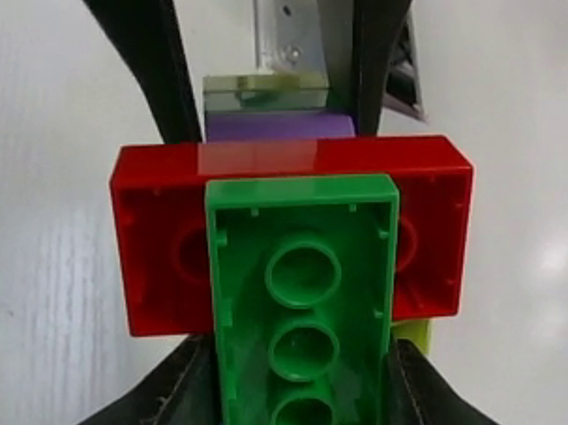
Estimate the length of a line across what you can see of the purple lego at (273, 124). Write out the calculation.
Actual size ≈ 3.2 cm
Opposite edges: (205, 127), (351, 122)
Size in pixels = sqrt((351 - 205)^2 + (127 - 122)^2) = 146 px
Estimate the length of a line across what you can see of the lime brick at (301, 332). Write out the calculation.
Actual size ≈ 3.0 cm
Opposite edges: (216, 336), (388, 328)
Size in pixels = sqrt((388 - 216)^2 + (336 - 328)^2) = 172 px
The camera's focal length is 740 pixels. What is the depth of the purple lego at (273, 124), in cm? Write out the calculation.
Distance = focal length * actual size / size in pixels = 740 * 3.2 / 146 = 16.2 cm
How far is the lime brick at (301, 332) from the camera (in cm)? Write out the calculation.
Distance = focal length * actual size / size in pixels = 740 * 3.0 / 172 = 12.9 cm
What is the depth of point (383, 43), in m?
0.147
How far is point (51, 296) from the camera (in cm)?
30.6
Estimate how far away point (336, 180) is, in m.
0.124
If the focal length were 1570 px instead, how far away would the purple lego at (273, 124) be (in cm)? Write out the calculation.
Distance = focal length * actual size / size in pixels = 1570 * 3.2 / 146 = 34.4 cm
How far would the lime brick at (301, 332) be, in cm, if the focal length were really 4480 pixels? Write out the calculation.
Distance = focal length * actual size / size in pixels = 4480 * 3.0 / 172 = 78.1 cm
